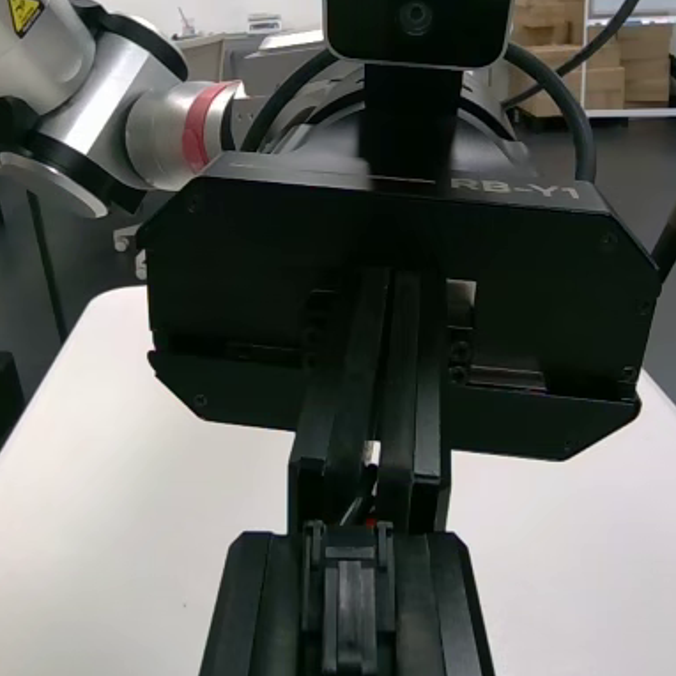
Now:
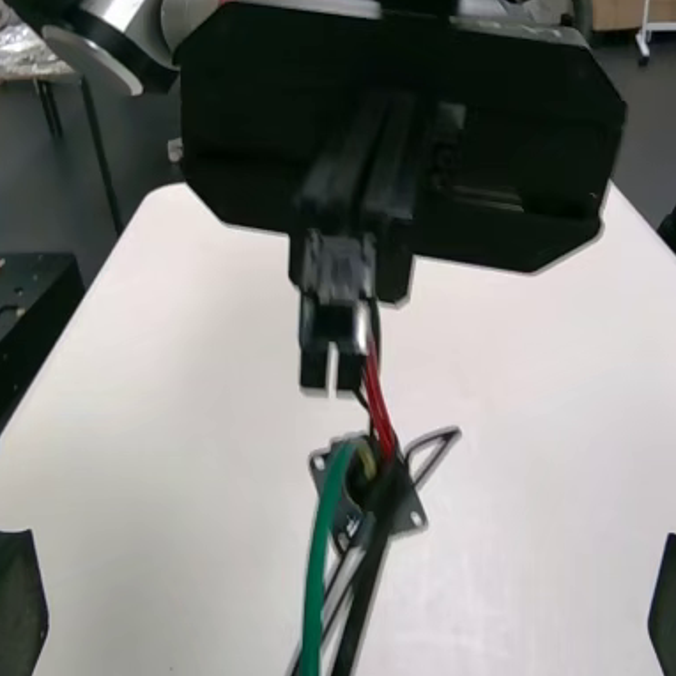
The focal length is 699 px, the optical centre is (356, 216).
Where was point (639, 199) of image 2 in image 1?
hidden
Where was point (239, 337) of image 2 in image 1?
[190, 460]
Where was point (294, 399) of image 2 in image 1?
hidden
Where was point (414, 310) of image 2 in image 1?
hidden
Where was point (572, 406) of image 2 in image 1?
[543, 528]
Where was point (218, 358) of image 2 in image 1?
[168, 485]
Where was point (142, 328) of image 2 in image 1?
[85, 452]
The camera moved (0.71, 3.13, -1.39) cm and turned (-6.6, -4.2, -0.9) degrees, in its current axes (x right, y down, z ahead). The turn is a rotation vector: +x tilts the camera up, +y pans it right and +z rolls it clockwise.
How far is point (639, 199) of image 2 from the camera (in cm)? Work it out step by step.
Same point in image 1: hidden, so can't triangulate
Estimated depth ≈ 275.1 cm
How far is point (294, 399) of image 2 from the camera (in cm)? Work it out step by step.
Same point in image 1: hidden, so can't triangulate
Estimated depth ≈ 65.0 cm
